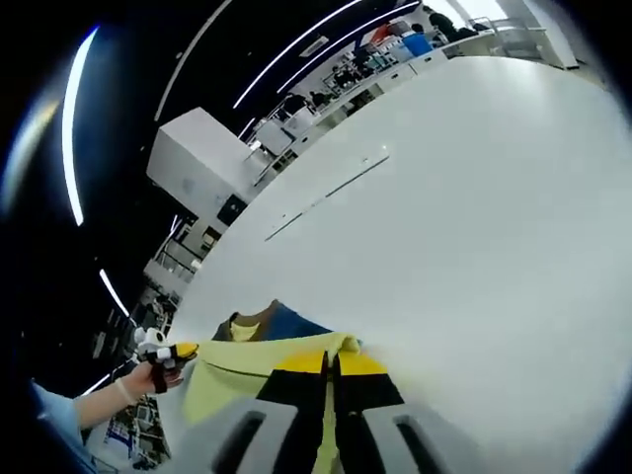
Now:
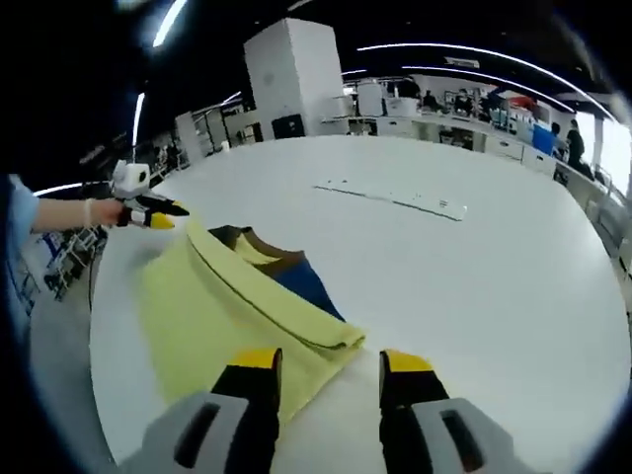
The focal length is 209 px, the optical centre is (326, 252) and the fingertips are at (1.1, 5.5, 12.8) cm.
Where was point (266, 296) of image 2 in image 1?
[265, 359]
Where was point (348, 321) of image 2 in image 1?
[333, 330]
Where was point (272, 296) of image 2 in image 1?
[269, 356]
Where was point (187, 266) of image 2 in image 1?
[211, 380]
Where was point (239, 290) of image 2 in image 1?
[247, 371]
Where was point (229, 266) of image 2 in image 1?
[234, 356]
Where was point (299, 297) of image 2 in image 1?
[287, 339]
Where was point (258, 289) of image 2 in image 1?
[258, 358]
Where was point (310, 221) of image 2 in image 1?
[274, 270]
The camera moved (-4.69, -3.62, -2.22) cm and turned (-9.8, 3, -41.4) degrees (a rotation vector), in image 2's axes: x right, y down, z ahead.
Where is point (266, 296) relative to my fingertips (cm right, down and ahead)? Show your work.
Match in image 1: (265, 359)
Lens distortion: too large to triangulate
Estimated depth ≈ 19.4 cm
Right of the camera ≈ -5.9 cm
Down from the camera ≈ 4.3 cm
From the fingertips = (right, down, depth) − fingertips = (-5.9, 4.3, 19.4) − (1.1, 5.5, 12.8) = (-7.0, -1.2, 6.6) cm
Would closing now pinch that exact spot? no
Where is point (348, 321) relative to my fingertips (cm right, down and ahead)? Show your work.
Match in image 1: (333, 330)
Lens distortion: small
Without the rotation = (333, 330) rotated by (9.8, -3, 41.4) degrees = (284, 277)
Shift in x = 284 − 348 = -64 px
Pixels from centre = 284 − 326 = -42 px
Depth = (focal length × move right − pixels from centre × move ahead) / shift = (209 × (-4.69) − (-42) × (-2.22)) / (-64) = (-980.21 − 93.24) / (-64) = -1073.45 / (-64) = 16.8 cm
Right of the camera ≈ 1.8 cm
Down from the camera ≈ 5.8 cm
From the fingertips = (right, down, depth) − fingertips = (1.8, 5.8, 16.8) − (1.1, 5.5, 12.8) = (0.7, 0.3, 4.0) cm
Would closing now pinch that exact spot? no
